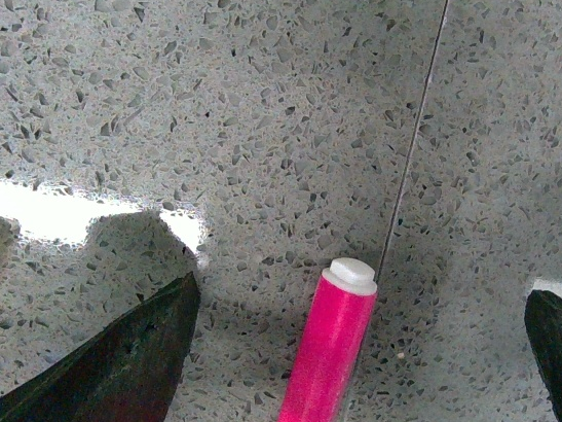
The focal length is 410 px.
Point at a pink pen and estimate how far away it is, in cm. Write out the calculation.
Location: (345, 294)
Edges: (298, 349), (353, 366)
Apparent size = √((353 − 298)² + (366 − 349)²) = 58 px
Physical size ≈ 1.5 cm
Depth = focal length × physical size / apparent size = 410 × 1.5 / 58 = 10.6 cm
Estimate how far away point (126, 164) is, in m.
0.093
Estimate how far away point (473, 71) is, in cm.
11.1
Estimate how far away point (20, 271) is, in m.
0.091
